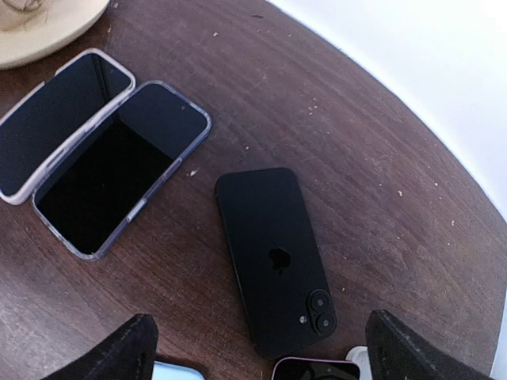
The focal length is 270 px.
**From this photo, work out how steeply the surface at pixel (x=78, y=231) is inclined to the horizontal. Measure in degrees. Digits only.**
1

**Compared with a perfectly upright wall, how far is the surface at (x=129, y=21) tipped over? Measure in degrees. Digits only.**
90

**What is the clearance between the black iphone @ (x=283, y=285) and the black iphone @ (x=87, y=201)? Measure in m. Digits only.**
0.03

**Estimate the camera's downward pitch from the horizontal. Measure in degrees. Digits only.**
63

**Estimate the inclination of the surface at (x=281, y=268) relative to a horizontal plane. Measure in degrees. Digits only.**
1

